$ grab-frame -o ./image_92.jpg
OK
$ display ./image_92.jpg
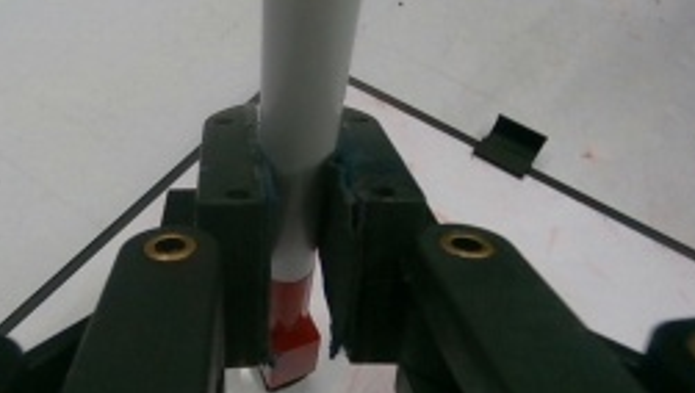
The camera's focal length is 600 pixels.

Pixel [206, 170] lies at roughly nine centimetres from the camera.
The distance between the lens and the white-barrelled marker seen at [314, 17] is eight centimetres.
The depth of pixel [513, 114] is twenty-one centimetres.
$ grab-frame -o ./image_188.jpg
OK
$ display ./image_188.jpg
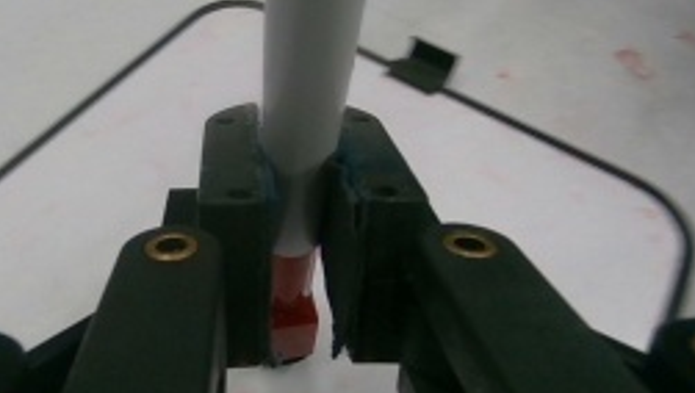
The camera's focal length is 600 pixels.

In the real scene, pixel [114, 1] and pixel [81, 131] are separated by six centimetres, point to point.
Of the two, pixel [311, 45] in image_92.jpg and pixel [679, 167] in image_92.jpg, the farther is pixel [679, 167] in image_92.jpg.
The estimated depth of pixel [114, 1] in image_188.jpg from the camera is twenty centimetres.
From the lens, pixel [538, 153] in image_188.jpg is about eighteen centimetres away.
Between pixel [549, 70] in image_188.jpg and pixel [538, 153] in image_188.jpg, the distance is four centimetres.
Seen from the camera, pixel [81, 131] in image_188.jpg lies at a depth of sixteen centimetres.
